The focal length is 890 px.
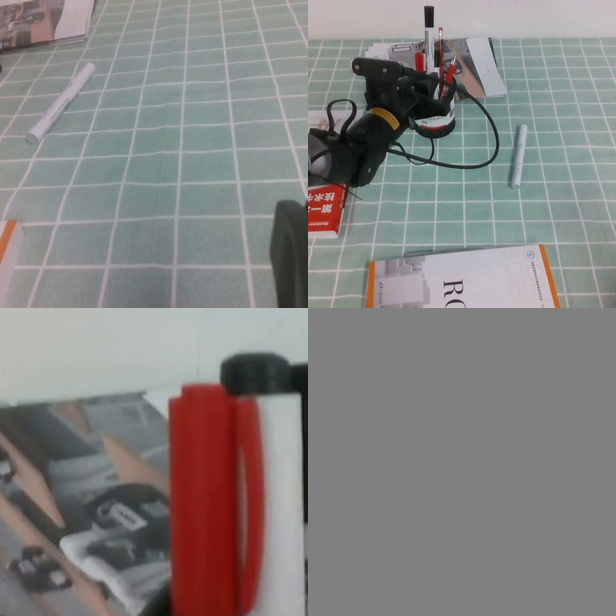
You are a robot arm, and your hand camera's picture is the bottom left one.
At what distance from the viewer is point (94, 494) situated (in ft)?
1.150

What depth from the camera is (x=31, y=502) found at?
13.42 inches

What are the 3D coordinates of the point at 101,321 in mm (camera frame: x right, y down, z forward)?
(-24, -65, 410)

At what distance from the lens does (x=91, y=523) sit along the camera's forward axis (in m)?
0.334

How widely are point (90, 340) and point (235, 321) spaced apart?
0.073 m

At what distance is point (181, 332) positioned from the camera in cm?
42.7

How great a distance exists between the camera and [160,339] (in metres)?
0.425

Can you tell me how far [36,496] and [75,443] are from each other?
45 millimetres

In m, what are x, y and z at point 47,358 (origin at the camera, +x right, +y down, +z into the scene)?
(-0.049, -0.048, 0.412)

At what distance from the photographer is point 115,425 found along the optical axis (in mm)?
400

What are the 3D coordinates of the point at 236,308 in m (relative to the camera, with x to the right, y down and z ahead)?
(0.040, -0.075, 0.430)

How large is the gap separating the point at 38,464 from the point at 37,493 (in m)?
0.021

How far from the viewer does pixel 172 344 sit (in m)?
0.428

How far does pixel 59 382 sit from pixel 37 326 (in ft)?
0.103

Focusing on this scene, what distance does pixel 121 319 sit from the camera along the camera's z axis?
1.355 ft

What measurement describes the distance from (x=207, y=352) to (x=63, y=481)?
0.396ft

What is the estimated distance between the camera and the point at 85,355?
1.369 ft
